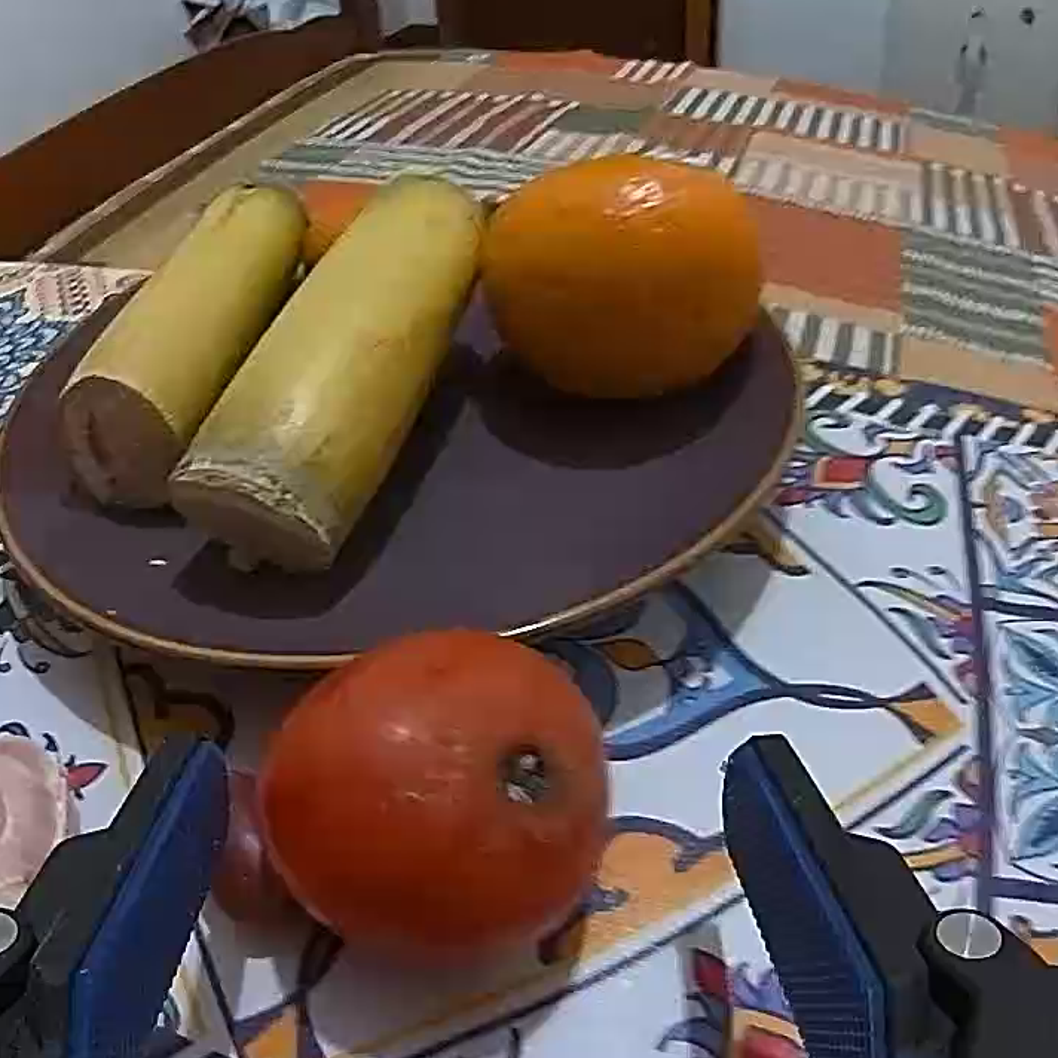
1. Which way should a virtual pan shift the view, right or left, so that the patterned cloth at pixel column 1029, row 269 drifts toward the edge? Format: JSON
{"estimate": "left"}
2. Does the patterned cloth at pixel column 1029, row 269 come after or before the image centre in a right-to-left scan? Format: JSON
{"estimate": "before"}
